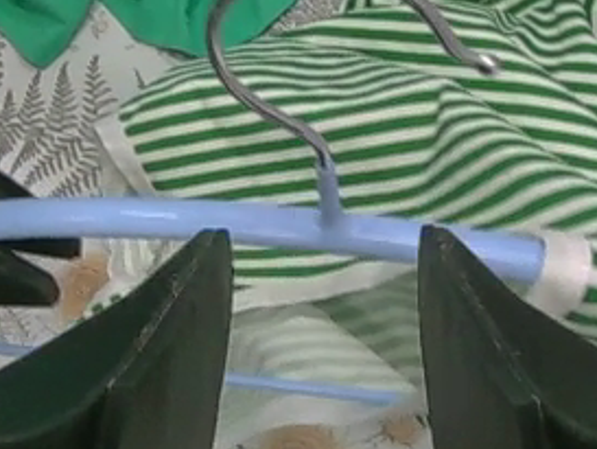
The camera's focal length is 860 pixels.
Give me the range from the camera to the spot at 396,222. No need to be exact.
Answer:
20 centimeters
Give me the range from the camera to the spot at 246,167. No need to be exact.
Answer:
29 centimeters
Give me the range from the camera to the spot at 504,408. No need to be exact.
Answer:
8 centimeters
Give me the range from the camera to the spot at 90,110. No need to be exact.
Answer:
50 centimeters
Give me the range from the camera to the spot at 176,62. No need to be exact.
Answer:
50 centimeters
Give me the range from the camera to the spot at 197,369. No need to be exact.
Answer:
12 centimeters
